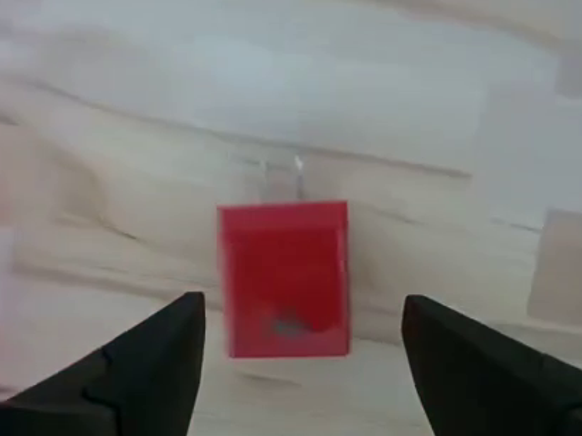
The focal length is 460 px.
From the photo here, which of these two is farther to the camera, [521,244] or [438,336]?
[521,244]

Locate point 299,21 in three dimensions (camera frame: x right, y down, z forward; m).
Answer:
(0.003, -0.080, 0.191)

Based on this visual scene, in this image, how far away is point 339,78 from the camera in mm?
192

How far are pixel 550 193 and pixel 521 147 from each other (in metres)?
0.021

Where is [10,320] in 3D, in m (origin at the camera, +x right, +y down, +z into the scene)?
(-0.123, 0.045, 0.194)

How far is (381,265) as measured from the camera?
7.60 inches

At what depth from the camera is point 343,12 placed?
0.191 meters

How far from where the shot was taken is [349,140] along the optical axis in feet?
0.630

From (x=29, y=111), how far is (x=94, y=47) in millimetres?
39

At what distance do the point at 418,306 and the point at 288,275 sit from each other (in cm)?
7.1

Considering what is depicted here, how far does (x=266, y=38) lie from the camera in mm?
192

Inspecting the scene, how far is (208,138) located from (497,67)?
0.119 m

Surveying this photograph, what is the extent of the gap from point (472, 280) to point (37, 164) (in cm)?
18.9

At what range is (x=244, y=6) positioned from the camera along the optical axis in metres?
0.191

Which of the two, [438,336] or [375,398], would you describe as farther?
[375,398]

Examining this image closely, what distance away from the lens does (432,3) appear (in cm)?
19.1

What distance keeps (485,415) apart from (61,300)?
177 millimetres

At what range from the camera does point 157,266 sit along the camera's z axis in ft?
0.634

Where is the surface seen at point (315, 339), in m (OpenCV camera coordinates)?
(0.009, 0.044, 0.167)

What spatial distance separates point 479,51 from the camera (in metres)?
0.191

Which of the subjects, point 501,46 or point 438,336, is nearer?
point 438,336
